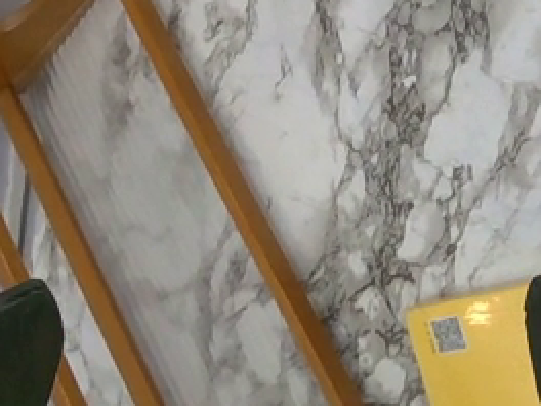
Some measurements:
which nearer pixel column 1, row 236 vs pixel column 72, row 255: Pixel column 1, row 236
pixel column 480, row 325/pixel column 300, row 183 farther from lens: Pixel column 300, row 183
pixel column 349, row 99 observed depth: 45.7 centimeters
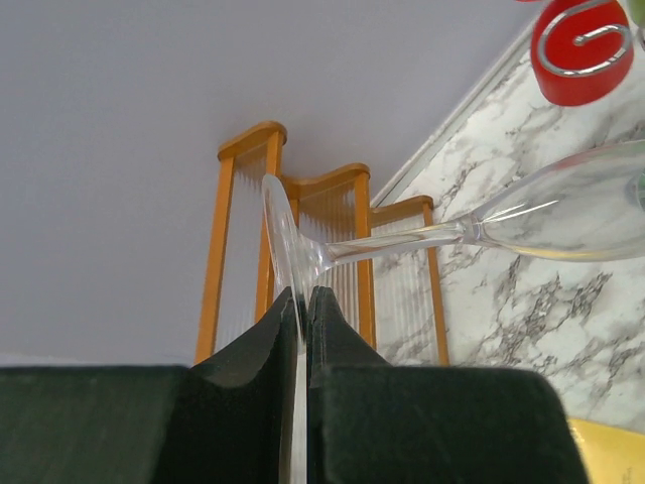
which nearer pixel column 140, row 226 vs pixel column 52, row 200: Pixel column 52, row 200
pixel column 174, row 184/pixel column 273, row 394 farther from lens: Pixel column 174, row 184
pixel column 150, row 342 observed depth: 67.5 centimeters
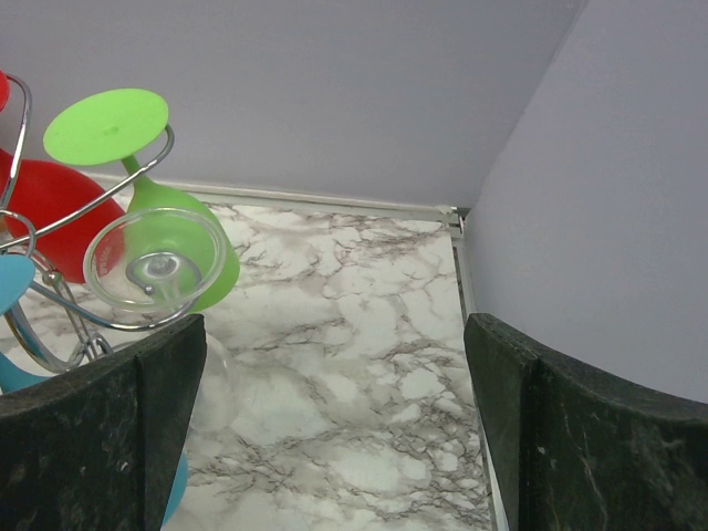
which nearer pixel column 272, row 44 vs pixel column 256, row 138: Pixel column 272, row 44
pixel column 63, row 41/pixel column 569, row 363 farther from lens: Pixel column 63, row 41
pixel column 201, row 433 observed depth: 49.5 centimeters
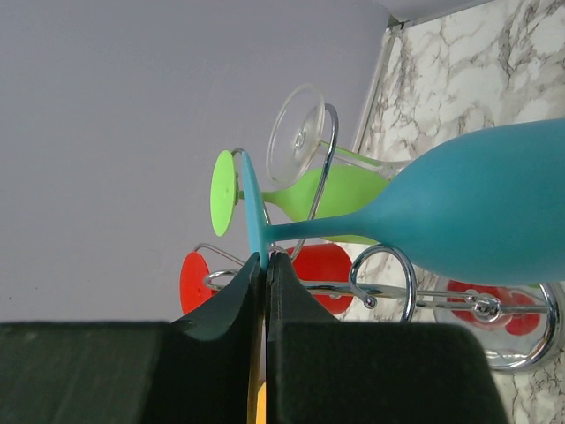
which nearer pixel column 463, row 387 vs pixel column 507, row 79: Pixel column 463, row 387
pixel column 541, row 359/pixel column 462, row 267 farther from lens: Pixel column 541, row 359
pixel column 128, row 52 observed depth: 47.6 centimeters
